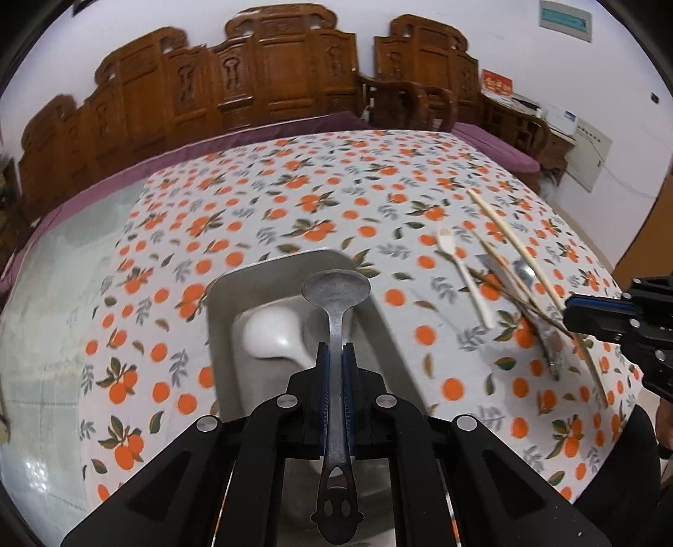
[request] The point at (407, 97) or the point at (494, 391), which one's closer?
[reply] The point at (494, 391)
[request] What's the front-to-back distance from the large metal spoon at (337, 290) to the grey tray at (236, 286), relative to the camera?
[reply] 5.6 centimetres
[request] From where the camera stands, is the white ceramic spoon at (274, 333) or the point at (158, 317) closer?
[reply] The white ceramic spoon at (274, 333)
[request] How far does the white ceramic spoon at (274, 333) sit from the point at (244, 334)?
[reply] 2.6 centimetres
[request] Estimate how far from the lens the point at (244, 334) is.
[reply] 20.0 centimetres
